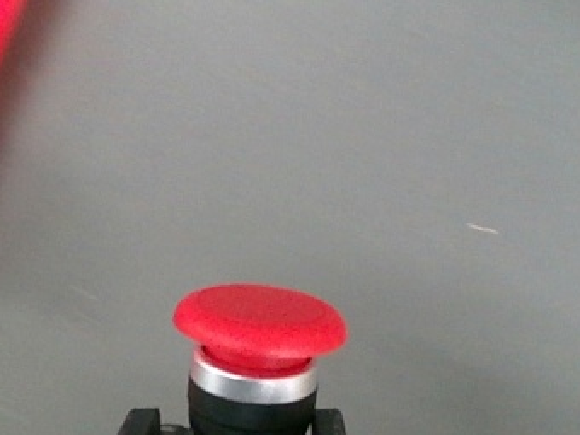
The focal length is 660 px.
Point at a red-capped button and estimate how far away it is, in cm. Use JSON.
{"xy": [260, 330], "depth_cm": 13.9}
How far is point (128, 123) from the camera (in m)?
0.331
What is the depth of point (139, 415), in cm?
15.7
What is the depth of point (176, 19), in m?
0.319
